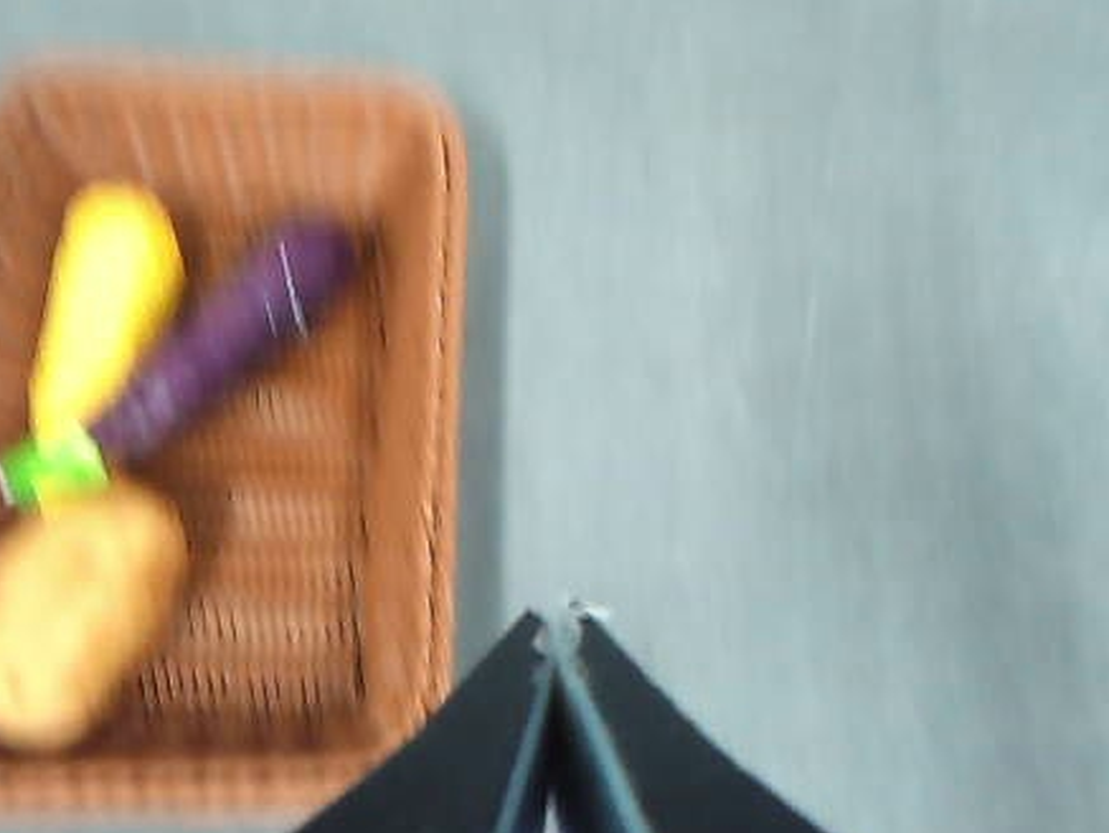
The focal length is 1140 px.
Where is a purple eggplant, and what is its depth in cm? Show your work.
Location: (216, 354)
Edge pixels: (197, 309), (253, 369)
Size in the image = sqrt((253 - 197)^2 + (369 - 309)^2) = 82 px
Actual size: about 3.1 cm
Depth = focal length * actual size / size in the image = 1140 * 3.1 / 82 = 43.1 cm
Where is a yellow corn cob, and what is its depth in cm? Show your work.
Location: (105, 308)
Edge pixels: (45, 309), (162, 332)
Size in the image = sqrt((162 - 45)^2 + (332 - 309)^2) = 119 px
Actual size: about 4.9 cm
Depth = focal length * actual size / size in the image = 1140 * 4.9 / 119 = 46.9 cm
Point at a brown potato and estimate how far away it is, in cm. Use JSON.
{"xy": [69, 618], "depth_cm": 39.0}
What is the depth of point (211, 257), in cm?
51.9
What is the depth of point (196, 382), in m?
0.435
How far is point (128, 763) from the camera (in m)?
0.395
